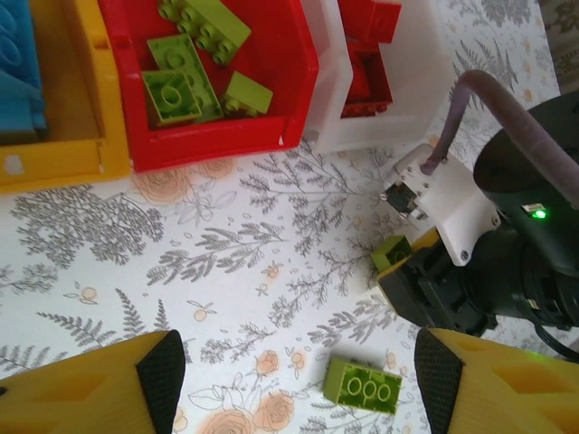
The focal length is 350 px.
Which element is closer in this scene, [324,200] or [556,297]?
[556,297]

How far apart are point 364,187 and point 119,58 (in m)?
0.229

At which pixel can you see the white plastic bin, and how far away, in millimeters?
(362, 136), 290 millimeters

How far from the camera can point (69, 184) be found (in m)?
0.200

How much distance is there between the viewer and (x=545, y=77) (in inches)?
20.51

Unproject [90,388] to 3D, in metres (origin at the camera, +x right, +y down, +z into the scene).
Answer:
(-0.041, 0.035, 0.071)

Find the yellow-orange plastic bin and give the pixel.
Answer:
[91, 136]

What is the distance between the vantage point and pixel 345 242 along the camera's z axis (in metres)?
0.318

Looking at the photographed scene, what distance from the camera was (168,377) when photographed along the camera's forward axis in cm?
8.4

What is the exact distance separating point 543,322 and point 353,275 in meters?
0.149

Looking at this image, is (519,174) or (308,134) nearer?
(519,174)

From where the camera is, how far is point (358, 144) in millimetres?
293

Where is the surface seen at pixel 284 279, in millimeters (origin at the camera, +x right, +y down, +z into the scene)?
(-7, 50, 286)

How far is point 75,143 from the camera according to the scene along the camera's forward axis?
18.8 cm

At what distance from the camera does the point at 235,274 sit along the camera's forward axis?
0.268 metres

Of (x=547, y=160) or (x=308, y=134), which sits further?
(x=308, y=134)

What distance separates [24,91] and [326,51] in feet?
0.600

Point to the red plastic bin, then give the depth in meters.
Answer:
(213, 149), 0.235 meters

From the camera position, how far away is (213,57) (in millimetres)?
269

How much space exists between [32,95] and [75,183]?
0.168 ft
